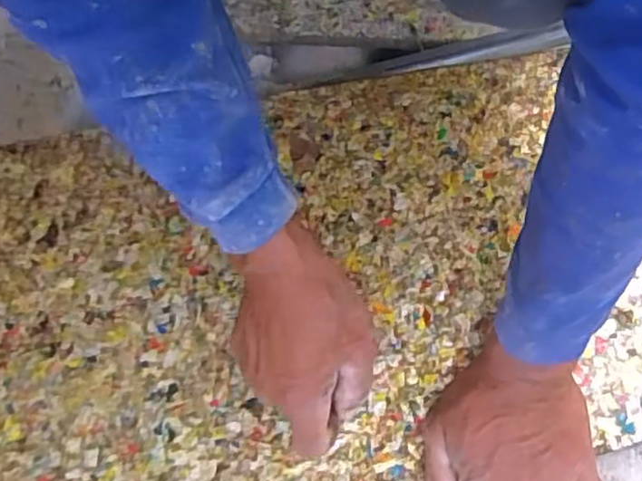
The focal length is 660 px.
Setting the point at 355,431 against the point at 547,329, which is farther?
the point at 355,431

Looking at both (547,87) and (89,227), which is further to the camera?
(89,227)

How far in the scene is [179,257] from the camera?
558 mm

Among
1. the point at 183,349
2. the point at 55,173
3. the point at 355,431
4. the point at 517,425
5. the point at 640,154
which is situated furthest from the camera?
the point at 55,173

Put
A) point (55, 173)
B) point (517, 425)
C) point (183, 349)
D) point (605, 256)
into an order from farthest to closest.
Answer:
point (55, 173) → point (183, 349) → point (517, 425) → point (605, 256)

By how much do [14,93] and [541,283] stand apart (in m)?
0.85

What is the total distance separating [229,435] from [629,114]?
362mm

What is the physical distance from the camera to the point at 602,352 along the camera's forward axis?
459mm

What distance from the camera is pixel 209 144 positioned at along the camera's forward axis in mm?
381

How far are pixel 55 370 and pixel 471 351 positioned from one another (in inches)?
11.76

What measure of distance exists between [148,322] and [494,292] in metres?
0.26

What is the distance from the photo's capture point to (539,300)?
36.2cm

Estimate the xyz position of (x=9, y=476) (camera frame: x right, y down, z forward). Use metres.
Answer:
(-0.196, 0.152, 0.543)

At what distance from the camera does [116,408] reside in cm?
53.5

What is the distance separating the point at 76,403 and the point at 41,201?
16.6cm

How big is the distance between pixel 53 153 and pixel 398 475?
0.38 metres

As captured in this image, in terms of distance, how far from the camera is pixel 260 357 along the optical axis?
1.457 ft

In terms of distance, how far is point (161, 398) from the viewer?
20.83 inches

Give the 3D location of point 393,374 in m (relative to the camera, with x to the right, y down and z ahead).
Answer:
(0.056, 0.094, 0.491)

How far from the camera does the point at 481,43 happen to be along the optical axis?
54.8 centimetres

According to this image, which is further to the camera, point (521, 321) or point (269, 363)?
point (269, 363)

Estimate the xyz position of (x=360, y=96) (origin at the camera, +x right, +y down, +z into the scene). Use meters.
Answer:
(0.035, -0.123, 0.564)

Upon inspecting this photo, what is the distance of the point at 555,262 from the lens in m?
0.34
